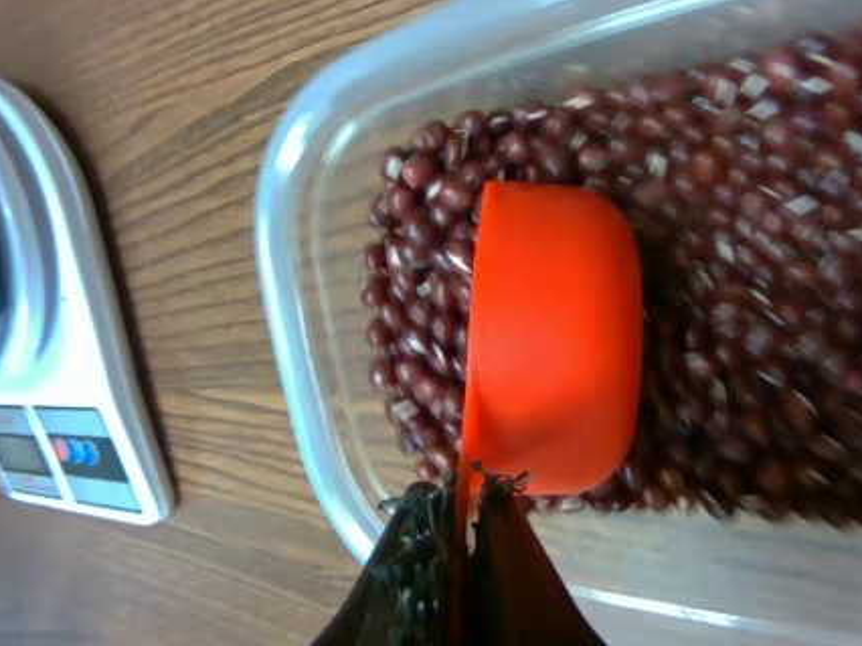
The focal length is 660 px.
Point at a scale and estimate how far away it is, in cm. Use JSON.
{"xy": [57, 414], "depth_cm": 31.4}
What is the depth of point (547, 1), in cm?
9.6
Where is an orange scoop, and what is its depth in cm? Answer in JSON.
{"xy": [555, 320], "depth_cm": 11.1}
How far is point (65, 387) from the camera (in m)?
0.301
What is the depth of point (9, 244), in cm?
26.6
